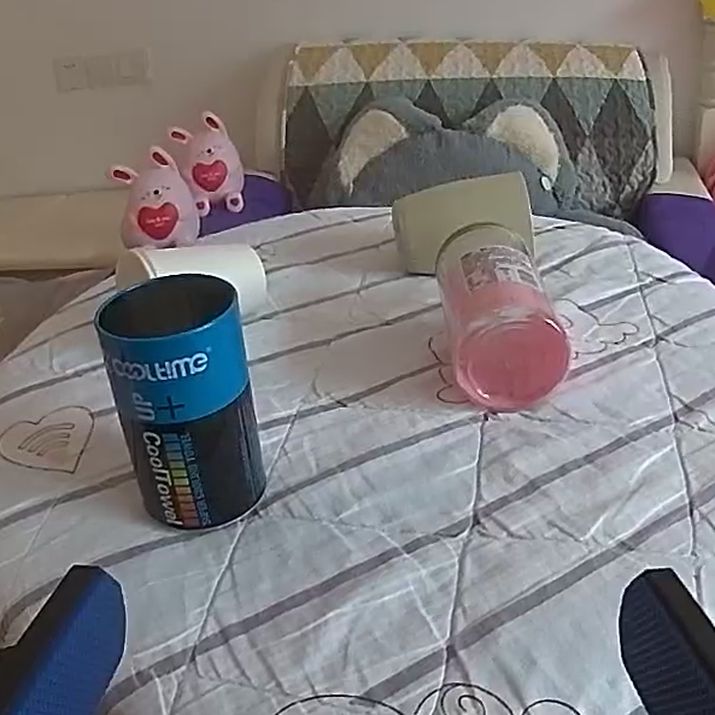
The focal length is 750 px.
Considering only width, is the blue tin cup at (182, 403) narrow enough to pass between fingers opened to 100 mm?
Answer:
yes
Imagine sliding the pink cup at (499, 327) to where the blue tin cup at (182, 403) is: how far left/right, up/down and forward/back does it go, by the camera's axes?
Answer:
left by 150 mm, then down by 39 mm, then back by 85 mm
